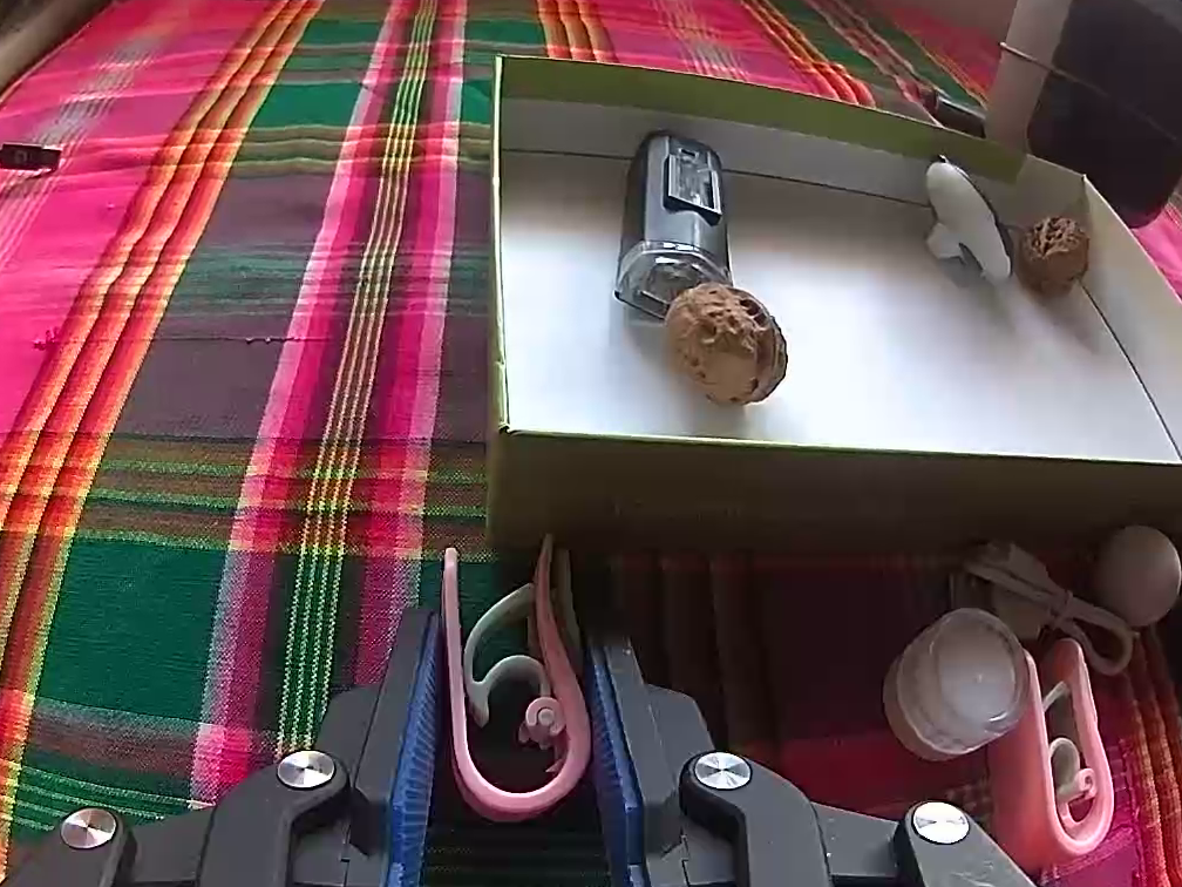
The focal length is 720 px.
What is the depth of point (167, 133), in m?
0.23
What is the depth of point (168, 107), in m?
0.24
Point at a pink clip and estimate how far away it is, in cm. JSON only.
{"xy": [1034, 824], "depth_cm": 9.6}
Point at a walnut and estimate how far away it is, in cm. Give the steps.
Pixel: (721, 332)
Endpoints: (691, 289), (765, 396)
Apparent size = sqrt((765 - 691)^2 + (396 - 289)^2) = 130 px
Actual size ≈ 2.8 cm
Depth = focal length * actual size / apparent size = 720 * 2.8 / 130 = 15.5 cm
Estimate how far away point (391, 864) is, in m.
0.07
